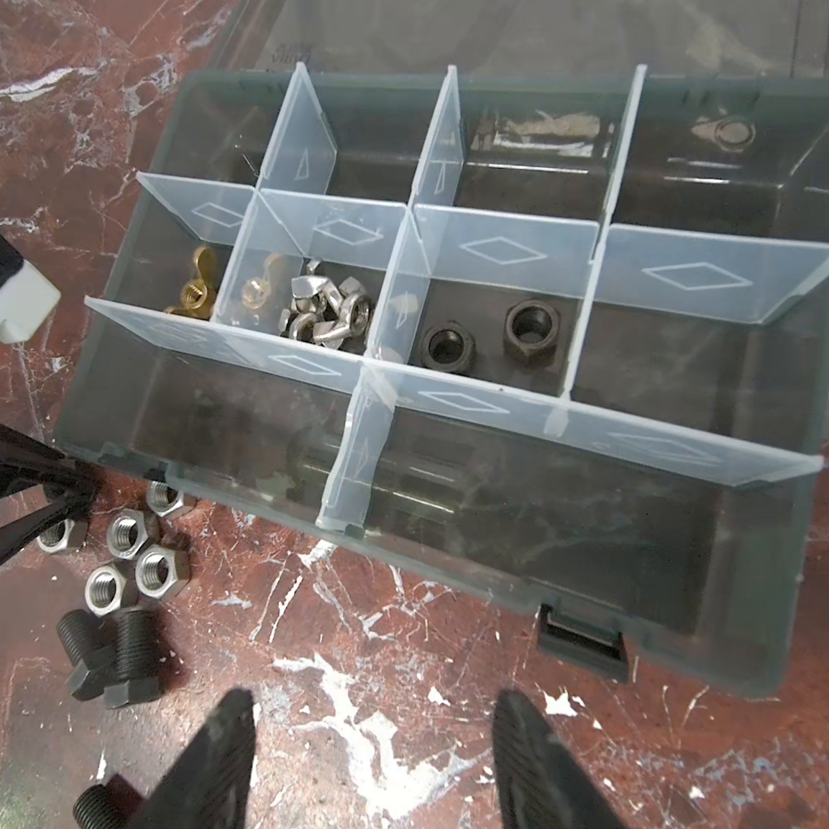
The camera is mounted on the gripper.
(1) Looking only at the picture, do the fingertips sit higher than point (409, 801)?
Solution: Yes.
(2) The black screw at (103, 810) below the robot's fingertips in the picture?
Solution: Yes.
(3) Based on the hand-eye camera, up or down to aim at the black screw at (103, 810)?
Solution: Move down in the image.
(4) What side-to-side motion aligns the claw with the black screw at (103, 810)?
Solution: Should be 122 mm left.
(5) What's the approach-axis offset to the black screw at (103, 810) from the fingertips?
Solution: Close to 69 mm.
